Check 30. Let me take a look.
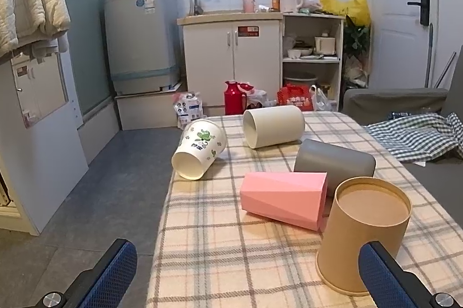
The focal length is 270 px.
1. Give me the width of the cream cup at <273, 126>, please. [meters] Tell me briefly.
For the cream cup at <273, 126>, the width is 0.070 m.
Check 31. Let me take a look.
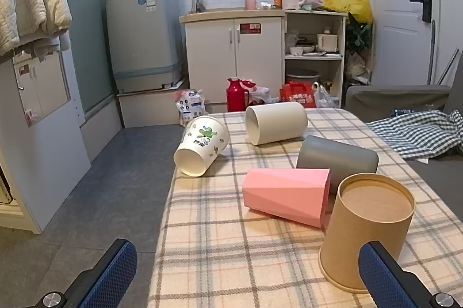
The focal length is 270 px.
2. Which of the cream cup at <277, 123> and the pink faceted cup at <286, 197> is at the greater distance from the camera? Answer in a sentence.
Comparing the cream cup at <277, 123> with the pink faceted cup at <286, 197>, the object at greater depth is the cream cup.
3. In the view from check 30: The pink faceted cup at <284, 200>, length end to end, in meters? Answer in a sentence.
Along its longest axis, the pink faceted cup at <284, 200> measures 0.099 m.
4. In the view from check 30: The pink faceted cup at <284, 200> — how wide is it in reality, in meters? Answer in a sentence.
The width across the pink faceted cup at <284, 200> works out to 0.058 m.
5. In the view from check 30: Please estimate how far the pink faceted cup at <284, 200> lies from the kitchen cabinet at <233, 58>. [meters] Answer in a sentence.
A string stretched from the pink faceted cup at <284, 200> to the kitchen cabinet at <233, 58> would measure 1.775 m.
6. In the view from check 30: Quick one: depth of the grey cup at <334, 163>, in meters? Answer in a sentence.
The distance between the lens and the grey cup at <334, 163> is 0.334 m.
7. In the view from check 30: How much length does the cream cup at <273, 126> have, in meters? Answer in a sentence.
Measured end to end, the cream cup at <273, 126> is approximately 0.118 m.
